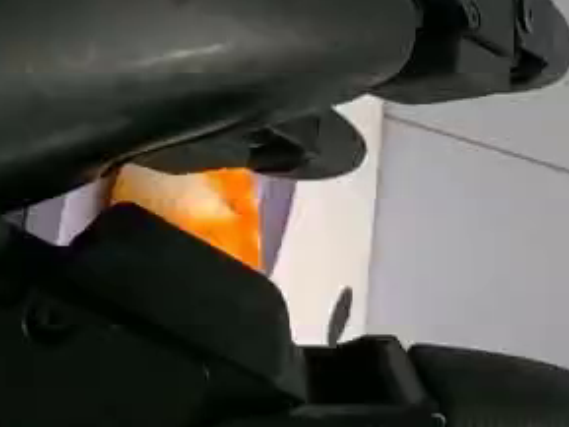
From the camera, how far is the point at x=544, y=201? Reply in plain English.
I'd estimate 60 centimeters.
Could you estimate how far the point at x=473, y=199 is from the camera? Reply in plain English.
Somewhere near 64 centimeters.
what depth is the point at x=347, y=311 at
Reply in plain English.
Approximately 72 centimeters.
What's the distance to the point at x=497, y=298 from the camera position? Reply in plain English.
68 centimeters.
